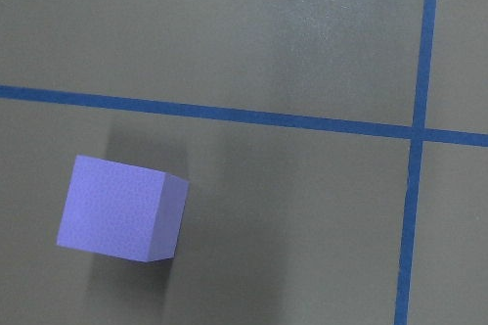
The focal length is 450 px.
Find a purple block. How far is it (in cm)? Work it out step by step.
Pixel: (124, 209)
Edges: (67, 199), (180, 222)
Size in pixels = sqrt((180 - 67)^2 + (222 - 199)^2) = 115 px
Physical size ≈ 7.8 cm
Depth = focal length * physical size / size in pixels = 450 * 7.8 / 115 = 30.5 cm
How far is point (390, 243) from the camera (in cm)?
35.4
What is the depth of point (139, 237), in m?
0.292
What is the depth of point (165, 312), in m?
0.349
